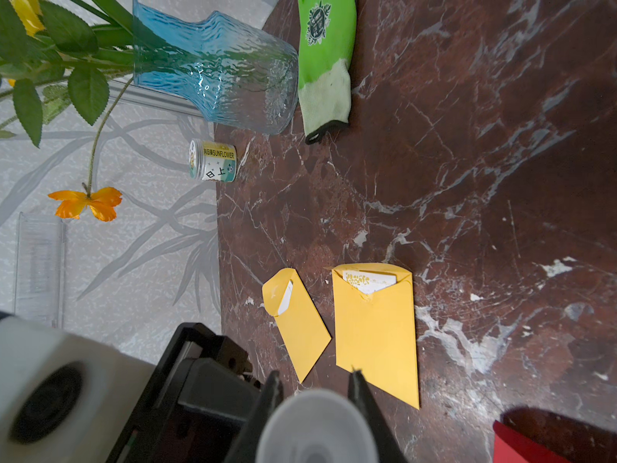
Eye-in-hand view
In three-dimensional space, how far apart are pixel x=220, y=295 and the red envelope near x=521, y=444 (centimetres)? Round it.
68 cm
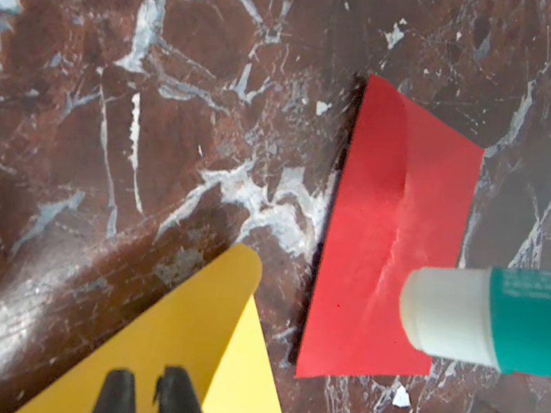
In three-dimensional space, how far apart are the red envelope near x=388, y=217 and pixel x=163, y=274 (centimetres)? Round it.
11 cm
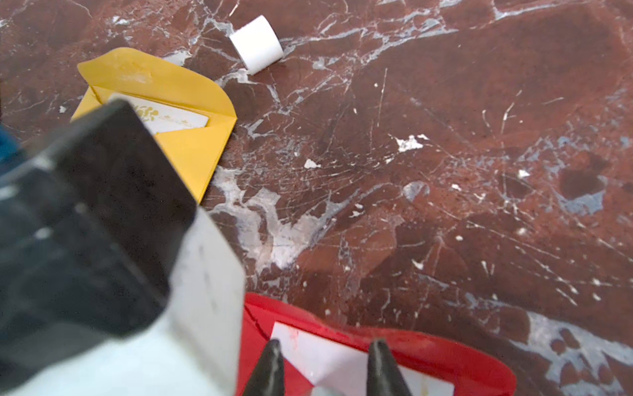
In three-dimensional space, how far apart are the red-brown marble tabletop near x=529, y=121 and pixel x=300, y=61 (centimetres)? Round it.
13 cm
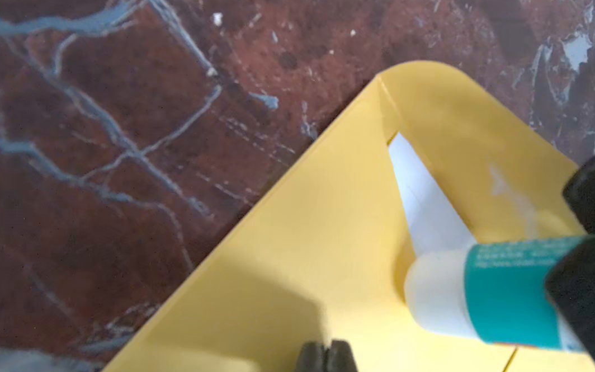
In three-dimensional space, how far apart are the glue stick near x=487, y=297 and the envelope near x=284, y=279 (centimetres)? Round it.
5 cm
